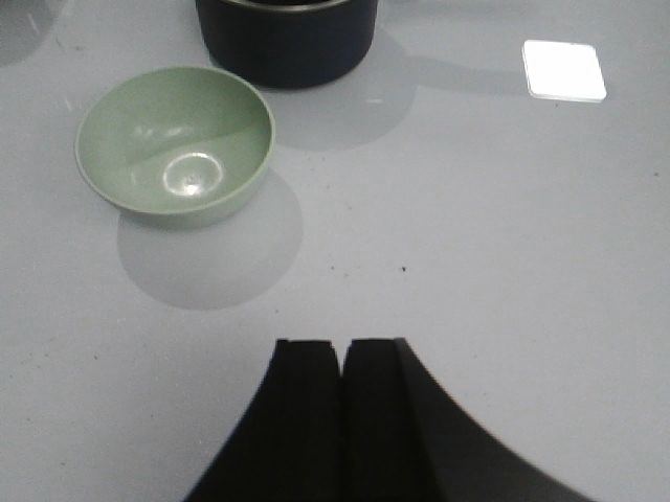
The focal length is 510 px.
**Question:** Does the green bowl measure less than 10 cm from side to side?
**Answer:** no

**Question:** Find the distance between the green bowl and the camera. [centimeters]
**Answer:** around 43 cm

